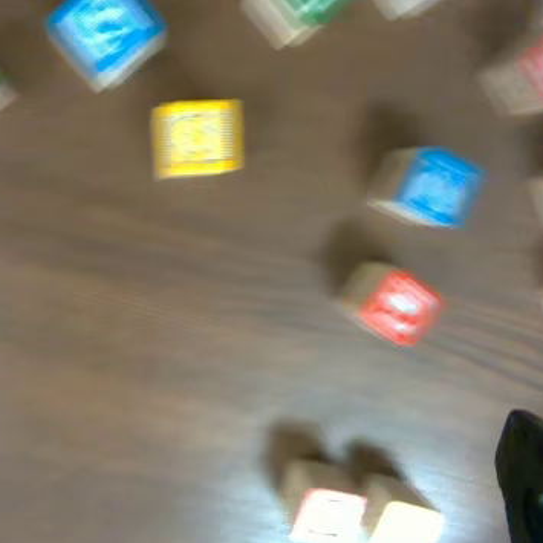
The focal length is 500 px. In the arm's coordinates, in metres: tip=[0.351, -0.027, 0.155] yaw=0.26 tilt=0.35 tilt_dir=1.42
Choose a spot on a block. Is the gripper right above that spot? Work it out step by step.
Block: at (106, 31)
Going straight down, the gripper lands at: (173, 295)
Offset right in the image ≈ -0.030 m
Offset up in the image ≈ 0.119 m
Image right, in the arm's axes = (cos(yaw), sin(yaw)) = (cos(0.26), sin(0.26)) = (0.966, 0.257)
Image up, in the arm's axes = (-sin(yaw), cos(yaw)) = (-0.257, 0.966)
Move = offset right × image right + offset up × image up = -0.030 × (0.966, 0.257) + 0.119 × (-0.257, 0.966) = (-0.060, 0.107) m
New position = tip + move = (0.351, -0.027) + (-0.060, 0.107) = (0.291, 0.080) m
Distance to move = √((-0.060)² + 0.107²) = 0.123 m
Lined up (within 0.02 m)? 0.123 ≥ 0.02, so no
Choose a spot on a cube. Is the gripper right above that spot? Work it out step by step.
Cube: at (198, 127)
Going straight down, the gripper lands at: (173, 295)
Offset right in the image ≈ 0.009 m
Offset up in the image ≈ 0.080 m
Image right, in the arm's axes = (cos(yaw), sin(yaw)) = (cos(0.26), sin(0.26)) = (0.966, 0.257)
Image up, in the arm's axes = (-sin(yaw), cos(yaw)) = (-0.257, 0.966)
Move = offset right × image right + offset up × image up = 0.009 × (0.966, 0.257) + 0.080 × (-0.257, 0.966) = (-0.012, 0.080) m
New position = tip + move = (0.351, -0.027) + (-0.012, 0.080) = (0.339, 0.053) m
Distance to move = √((-0.012)² + 0.080²) = 0.081 m
Lined up (within 0.02 m)? 0.081 ≥ 0.02, so no
